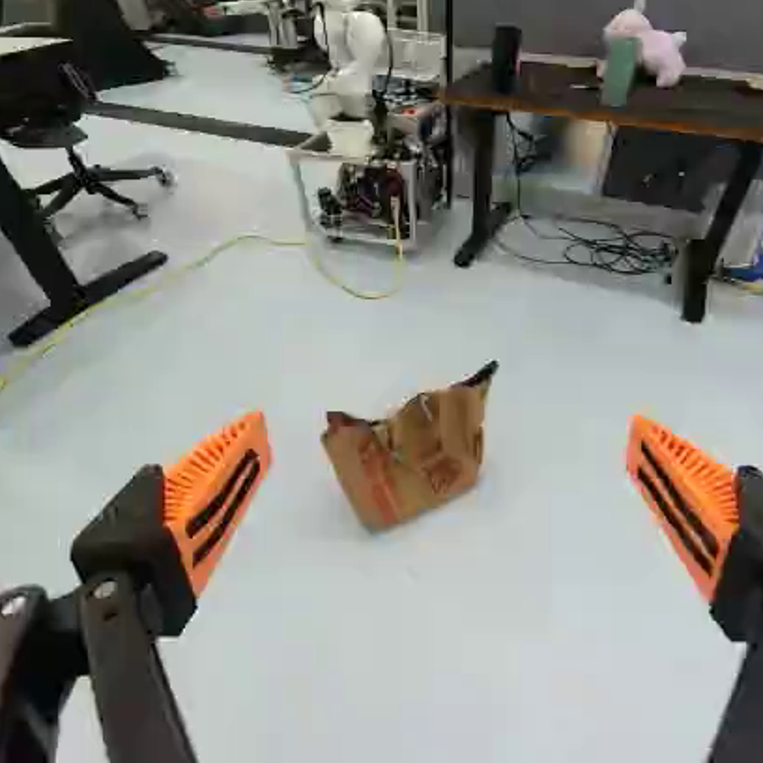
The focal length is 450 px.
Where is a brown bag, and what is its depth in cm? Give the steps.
Location: (408, 449)
Endpoints: (336, 478), (482, 431)
Span in the image = sqrt((482 - 336)^2 + (478 - 431)^2) = 153 px
Physical span ≈ 32.2 cm
Distance = focal length * physical span / span in the image = 450 * 32.2 / 153 = 94.7 cm
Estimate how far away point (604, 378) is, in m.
1.325
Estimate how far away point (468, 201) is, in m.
2.213
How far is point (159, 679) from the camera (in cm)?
8.6
